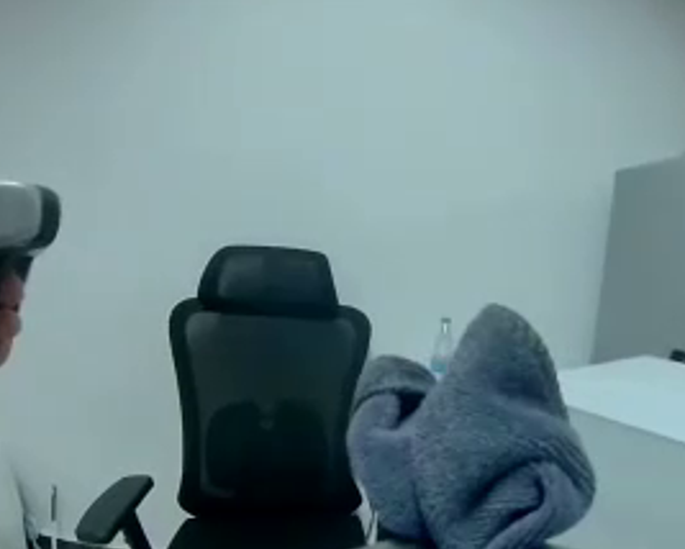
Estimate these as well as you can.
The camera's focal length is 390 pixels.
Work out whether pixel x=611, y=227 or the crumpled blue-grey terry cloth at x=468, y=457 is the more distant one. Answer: pixel x=611, y=227
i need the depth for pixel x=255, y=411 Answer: 100.8 centimeters
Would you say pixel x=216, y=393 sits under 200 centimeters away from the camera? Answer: yes
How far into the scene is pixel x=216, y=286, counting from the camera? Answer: 104.0 centimeters
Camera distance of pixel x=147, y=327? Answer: 116.6 centimeters
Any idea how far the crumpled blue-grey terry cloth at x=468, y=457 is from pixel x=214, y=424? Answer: 103.8 centimeters
